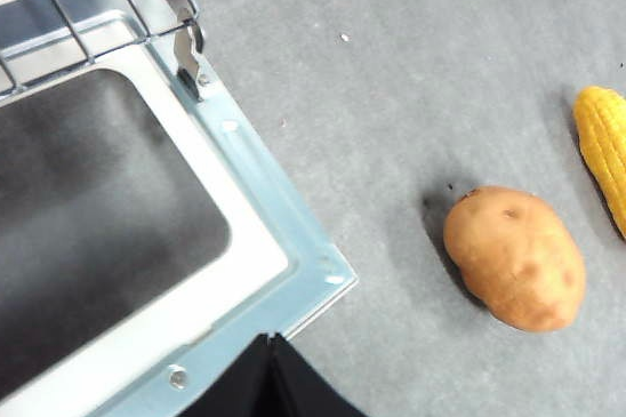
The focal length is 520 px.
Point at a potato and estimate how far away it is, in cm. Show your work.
Pixel: (518, 257)
Endpoints: (472, 190), (563, 327)
Size in pixels = sqrt((563 - 472)^2 + (327 - 190)^2) = 164 px
Actual size: about 9.4 cm
Depth = focal length * actual size / size in pixels = 520 * 9.4 / 164 = 29.8 cm
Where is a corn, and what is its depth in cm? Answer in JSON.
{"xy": [599, 111], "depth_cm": 38.2}
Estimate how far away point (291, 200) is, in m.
0.237
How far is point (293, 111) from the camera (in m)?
0.295
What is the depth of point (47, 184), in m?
0.232
